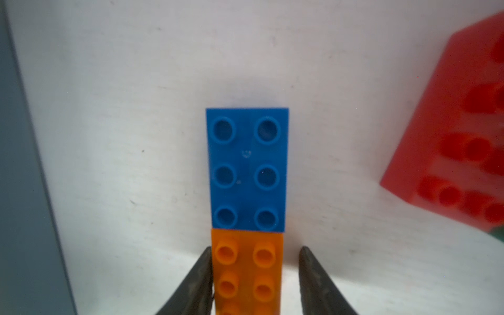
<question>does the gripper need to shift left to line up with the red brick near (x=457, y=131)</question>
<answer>No</answer>
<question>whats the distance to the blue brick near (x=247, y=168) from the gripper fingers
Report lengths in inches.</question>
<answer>2.1 in</answer>
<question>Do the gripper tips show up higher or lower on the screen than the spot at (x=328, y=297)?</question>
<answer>Higher</answer>
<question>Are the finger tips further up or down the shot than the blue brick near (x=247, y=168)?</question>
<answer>Down</answer>
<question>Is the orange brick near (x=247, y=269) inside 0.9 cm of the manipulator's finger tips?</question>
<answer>No</answer>
